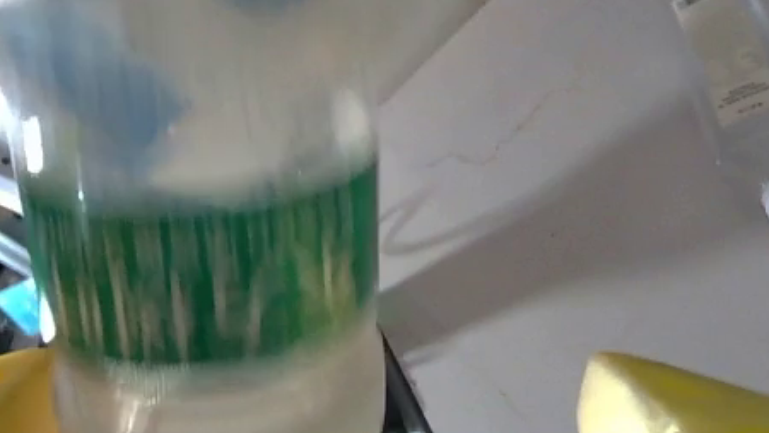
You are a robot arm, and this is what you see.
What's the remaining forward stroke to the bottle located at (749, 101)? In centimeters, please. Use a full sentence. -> Along where the gripper points, the separation between its tips and the bottle located at (749, 101) is 27cm.
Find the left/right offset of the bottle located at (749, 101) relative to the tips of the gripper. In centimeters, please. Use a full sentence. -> Lining my fingers up with the bottle located at (749, 101) takes a sideways move of 23cm right.
